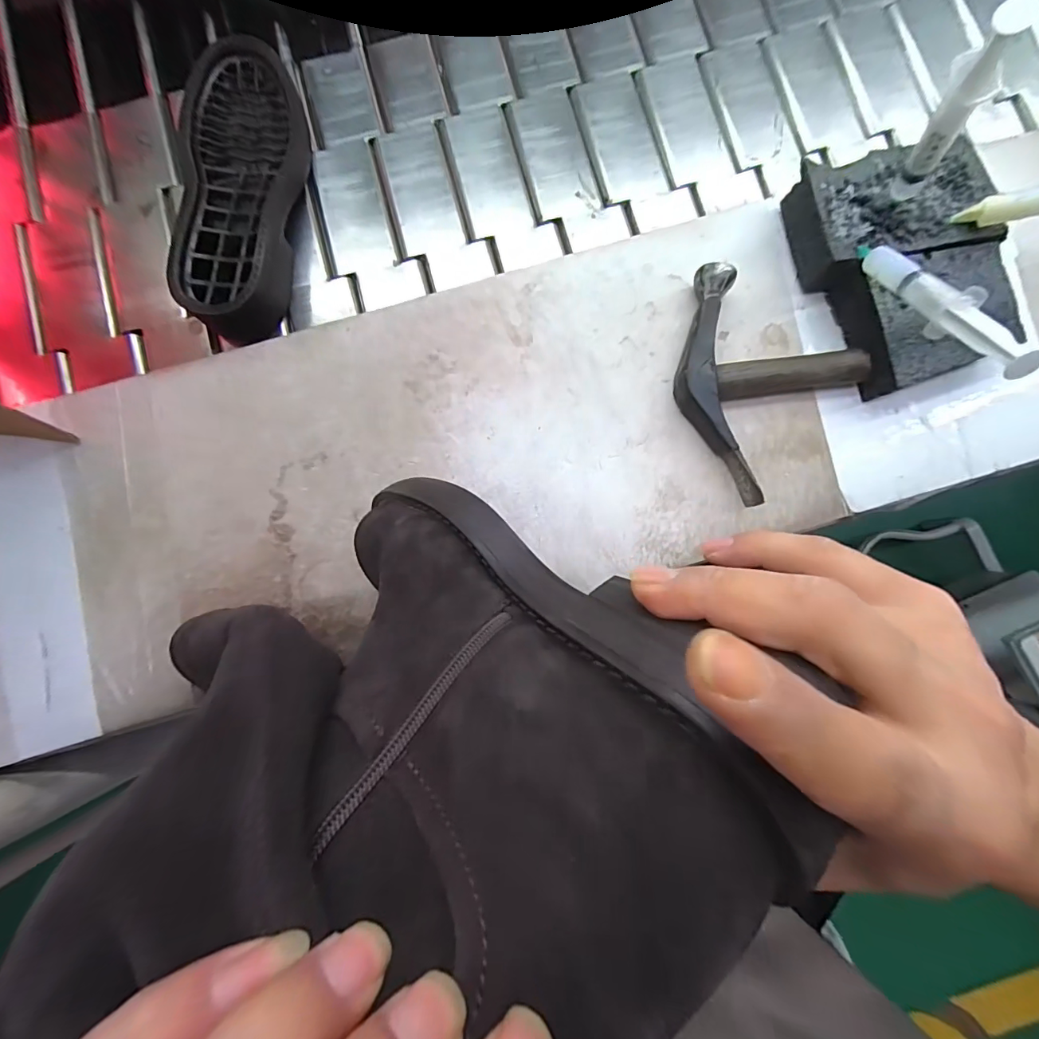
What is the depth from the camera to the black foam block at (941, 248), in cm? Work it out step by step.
Edges: (874, 150), (936, 378)
Physical size across the line of sight ≈ 16.9 cm
Apparent size = √((936 − 874)² + (378 − 150)²) = 236 px
Focal length ≈ 450 px
Depth = focal length × physical size / apparent size = 450 × 16.9 / 236 = 32.2 cm
